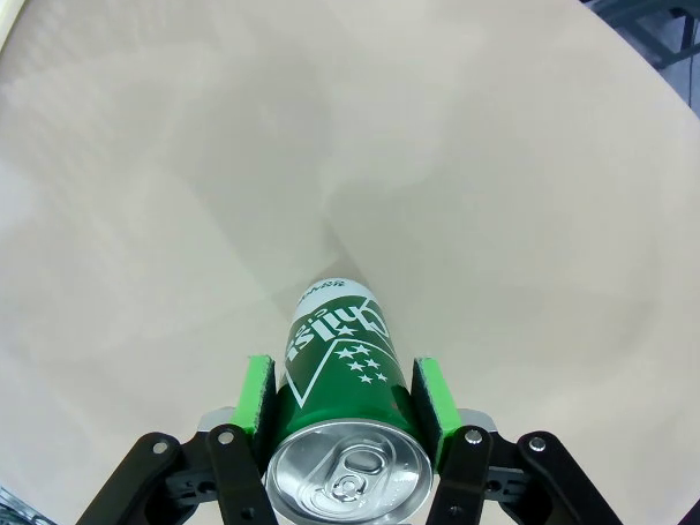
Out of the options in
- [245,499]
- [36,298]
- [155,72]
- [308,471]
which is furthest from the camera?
[36,298]

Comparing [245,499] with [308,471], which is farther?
[308,471]

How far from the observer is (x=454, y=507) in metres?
0.07

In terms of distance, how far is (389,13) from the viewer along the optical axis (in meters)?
0.20

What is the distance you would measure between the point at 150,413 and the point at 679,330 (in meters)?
0.40

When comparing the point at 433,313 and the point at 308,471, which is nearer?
the point at 308,471

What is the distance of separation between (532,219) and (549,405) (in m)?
0.13

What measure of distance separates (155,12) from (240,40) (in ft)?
0.20

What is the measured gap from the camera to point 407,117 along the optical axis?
21.6 cm

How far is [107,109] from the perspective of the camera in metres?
0.21

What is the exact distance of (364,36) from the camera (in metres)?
0.21

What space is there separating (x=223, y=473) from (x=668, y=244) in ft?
0.99

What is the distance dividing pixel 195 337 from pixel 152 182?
0.10 m

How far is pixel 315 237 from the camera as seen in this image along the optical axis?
0.750 ft

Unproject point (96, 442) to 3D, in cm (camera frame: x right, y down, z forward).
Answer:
(-19.3, 13.5, 25.5)

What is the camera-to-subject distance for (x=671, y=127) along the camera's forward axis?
21.8cm

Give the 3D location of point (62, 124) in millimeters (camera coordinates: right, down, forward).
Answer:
(-180, -88, 208)

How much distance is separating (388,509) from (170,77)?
0.23 meters

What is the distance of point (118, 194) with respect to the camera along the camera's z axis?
8.64 inches

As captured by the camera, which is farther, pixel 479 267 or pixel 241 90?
pixel 479 267

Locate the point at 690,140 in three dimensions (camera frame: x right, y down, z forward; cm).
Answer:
(24.4, -9.1, 22.0)

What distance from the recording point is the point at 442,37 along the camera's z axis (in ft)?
0.68

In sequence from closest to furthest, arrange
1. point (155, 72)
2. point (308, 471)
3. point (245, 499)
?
point (245, 499) < point (308, 471) < point (155, 72)
